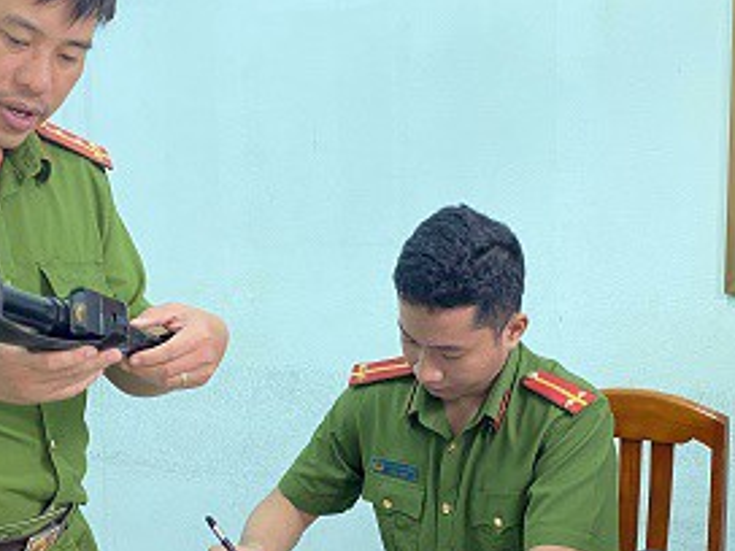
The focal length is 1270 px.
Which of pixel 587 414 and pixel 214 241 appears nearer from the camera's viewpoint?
pixel 587 414

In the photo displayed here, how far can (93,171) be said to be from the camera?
1657 mm

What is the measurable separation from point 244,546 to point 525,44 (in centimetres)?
133

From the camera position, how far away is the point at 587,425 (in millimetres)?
1874

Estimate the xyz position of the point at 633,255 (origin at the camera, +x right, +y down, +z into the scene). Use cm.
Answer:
(55, -4, 264)

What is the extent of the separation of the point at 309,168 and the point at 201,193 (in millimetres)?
332

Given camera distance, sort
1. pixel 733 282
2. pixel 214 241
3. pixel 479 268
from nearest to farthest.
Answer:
pixel 479 268, pixel 733 282, pixel 214 241

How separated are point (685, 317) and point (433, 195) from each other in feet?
2.11

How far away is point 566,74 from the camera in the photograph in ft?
8.87

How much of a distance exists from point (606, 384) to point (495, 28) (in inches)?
31.5

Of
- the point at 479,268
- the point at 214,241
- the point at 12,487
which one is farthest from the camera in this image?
the point at 214,241

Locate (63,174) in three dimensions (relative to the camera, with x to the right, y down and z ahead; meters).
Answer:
(-0.37, -0.12, 1.60)

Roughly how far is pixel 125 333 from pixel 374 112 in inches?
66.8

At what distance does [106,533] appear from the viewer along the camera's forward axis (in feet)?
11.4

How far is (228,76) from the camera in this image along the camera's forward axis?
3.18m

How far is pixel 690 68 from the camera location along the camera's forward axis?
8.37ft

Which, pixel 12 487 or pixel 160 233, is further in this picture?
pixel 160 233

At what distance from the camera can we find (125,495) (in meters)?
3.44

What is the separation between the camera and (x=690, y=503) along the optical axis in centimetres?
261

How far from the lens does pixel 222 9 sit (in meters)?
3.18

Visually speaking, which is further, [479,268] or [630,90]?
[630,90]

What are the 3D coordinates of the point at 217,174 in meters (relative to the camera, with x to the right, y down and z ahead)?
(-0.37, -0.25, 3.22)

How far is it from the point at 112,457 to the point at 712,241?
1751 mm
